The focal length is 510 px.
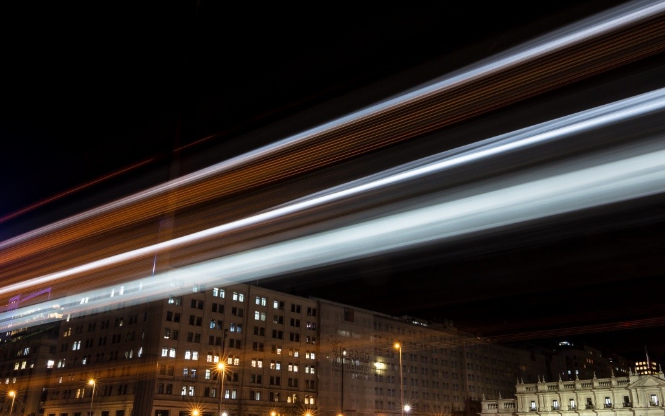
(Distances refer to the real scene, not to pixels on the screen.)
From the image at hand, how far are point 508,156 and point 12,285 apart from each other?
30279 millimetres

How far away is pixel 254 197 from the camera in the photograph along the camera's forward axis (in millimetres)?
19199

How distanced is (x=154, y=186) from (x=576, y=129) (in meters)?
15.8

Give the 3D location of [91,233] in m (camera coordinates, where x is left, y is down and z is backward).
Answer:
(11.23, 1.34, -25.18)

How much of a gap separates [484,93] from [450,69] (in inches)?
45.6

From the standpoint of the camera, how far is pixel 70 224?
25669mm

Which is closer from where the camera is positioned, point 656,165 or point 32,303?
point 656,165

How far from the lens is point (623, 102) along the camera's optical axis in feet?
39.2

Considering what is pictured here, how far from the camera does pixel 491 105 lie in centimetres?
1366

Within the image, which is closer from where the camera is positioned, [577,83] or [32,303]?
[577,83]

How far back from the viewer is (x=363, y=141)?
1566 centimetres

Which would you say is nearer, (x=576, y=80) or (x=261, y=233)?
(x=576, y=80)

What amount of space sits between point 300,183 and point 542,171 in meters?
8.04

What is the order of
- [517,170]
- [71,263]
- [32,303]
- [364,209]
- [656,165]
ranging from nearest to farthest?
[656,165] < [517,170] < [364,209] < [71,263] < [32,303]

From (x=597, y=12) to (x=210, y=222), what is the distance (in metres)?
15.3

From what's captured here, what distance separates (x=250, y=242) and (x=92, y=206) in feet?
30.5

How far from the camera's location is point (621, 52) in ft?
37.2

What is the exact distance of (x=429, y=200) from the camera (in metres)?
15.7

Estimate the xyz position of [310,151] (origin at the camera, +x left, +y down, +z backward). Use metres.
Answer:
(0.59, -1.74, -16.55)

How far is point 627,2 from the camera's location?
11.0m

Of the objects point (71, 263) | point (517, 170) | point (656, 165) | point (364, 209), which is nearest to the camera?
point (656, 165)

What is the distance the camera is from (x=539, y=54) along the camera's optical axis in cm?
1224

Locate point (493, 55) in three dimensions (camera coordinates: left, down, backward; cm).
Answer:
(-415, -382, -1311)
